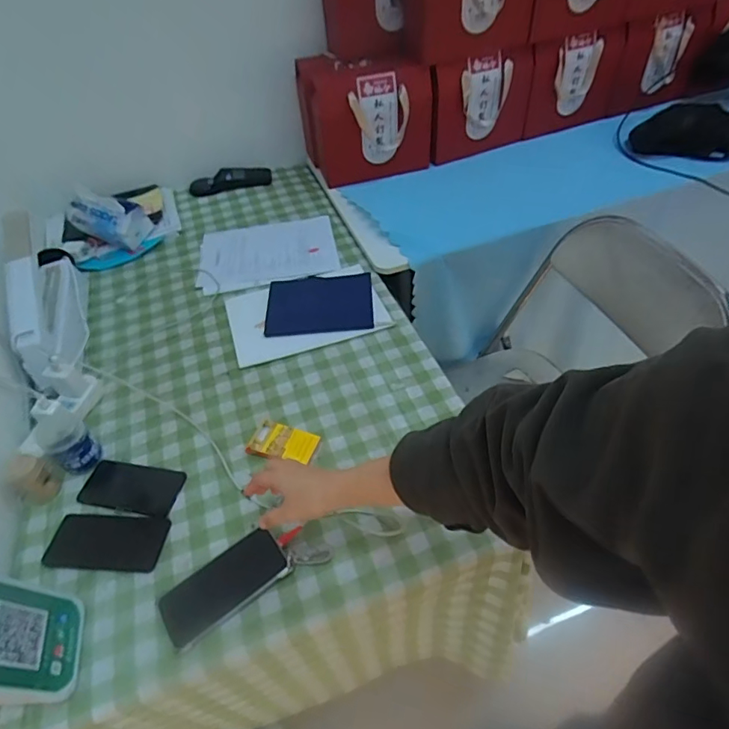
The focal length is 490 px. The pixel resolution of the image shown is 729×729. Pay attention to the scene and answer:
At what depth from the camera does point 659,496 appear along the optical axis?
217 millimetres

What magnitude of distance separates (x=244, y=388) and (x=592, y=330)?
860 mm

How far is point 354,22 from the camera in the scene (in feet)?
3.74

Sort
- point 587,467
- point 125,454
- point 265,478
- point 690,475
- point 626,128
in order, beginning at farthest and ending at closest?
point 626,128 → point 125,454 → point 265,478 → point 587,467 → point 690,475

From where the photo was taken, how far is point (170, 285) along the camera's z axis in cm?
105.6

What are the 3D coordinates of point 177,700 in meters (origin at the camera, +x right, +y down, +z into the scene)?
(-0.223, 0.401, 0.589)

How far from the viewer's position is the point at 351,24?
1.15 m

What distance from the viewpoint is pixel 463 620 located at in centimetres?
77.3

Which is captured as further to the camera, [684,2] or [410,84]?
[684,2]

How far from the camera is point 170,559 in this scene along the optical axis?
65.5 cm

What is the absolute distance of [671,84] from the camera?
56.99 inches

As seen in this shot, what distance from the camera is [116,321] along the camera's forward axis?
1000mm

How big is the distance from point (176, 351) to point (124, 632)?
1.583ft

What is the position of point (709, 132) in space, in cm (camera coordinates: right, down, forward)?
(85.8, -57.6, 122.4)

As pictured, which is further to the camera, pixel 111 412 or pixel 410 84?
pixel 410 84

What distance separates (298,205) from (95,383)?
2.075 ft

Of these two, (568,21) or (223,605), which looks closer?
(223,605)

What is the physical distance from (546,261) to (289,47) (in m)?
0.84

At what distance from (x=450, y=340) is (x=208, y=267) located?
598 mm

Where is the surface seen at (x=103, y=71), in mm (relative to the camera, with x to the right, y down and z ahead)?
(-700, -786, 1319)

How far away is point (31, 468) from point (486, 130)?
123.5cm

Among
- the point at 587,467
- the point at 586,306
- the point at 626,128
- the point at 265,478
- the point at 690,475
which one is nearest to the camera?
the point at 690,475

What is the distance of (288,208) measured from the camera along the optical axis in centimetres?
121.7
